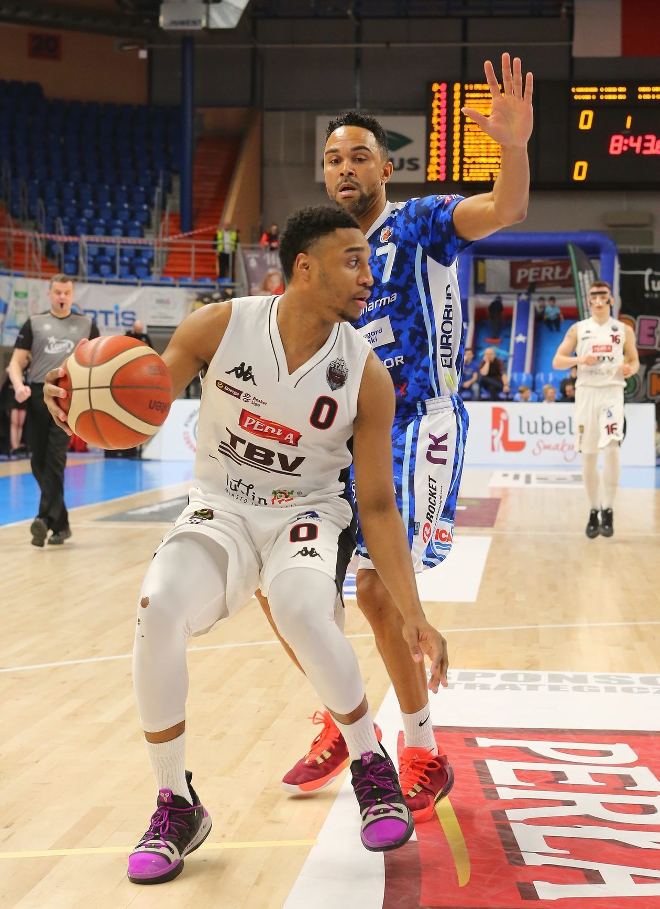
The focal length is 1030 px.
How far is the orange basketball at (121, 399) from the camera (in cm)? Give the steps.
Edge pixels: (115, 335), (115, 449)
Real size ≈ 29.3 cm
Size in pixels = 449 − 335 = 114 px
Depth = focal length × real size ÷ size in pixels = 1030 × 29.3 ÷ 114 = 264.7 cm
